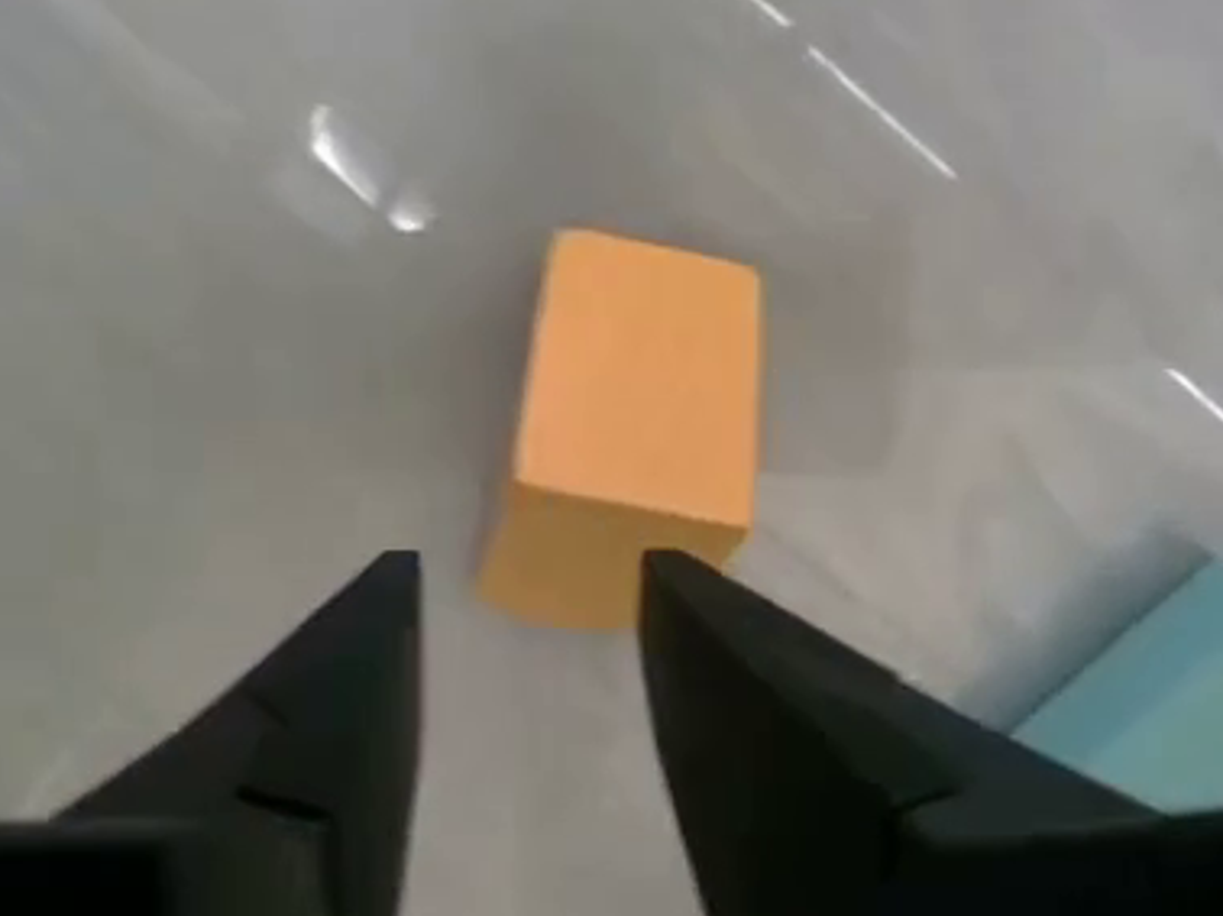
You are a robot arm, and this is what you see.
**For my lab report, what is the width of the orange block near (632, 419)? Answer in a sentence.**
The breadth of the orange block near (632, 419) is about 3.0cm.

**How far back from the lens is the teal block near (1208, 674)? Answer in a sentence.**
The distance between the lens and the teal block near (1208, 674) is 14.6cm.

**Looking at this picture, how long is the orange block near (632, 419)? Answer in a sentence.**
The estimate for the length of the orange block near (632, 419) is 5.5cm.

**Estimate depth: the orange block near (632, 419). Answer in a sentence.**
Seen from the camera, the orange block near (632, 419) lies at a depth of 13.1cm.

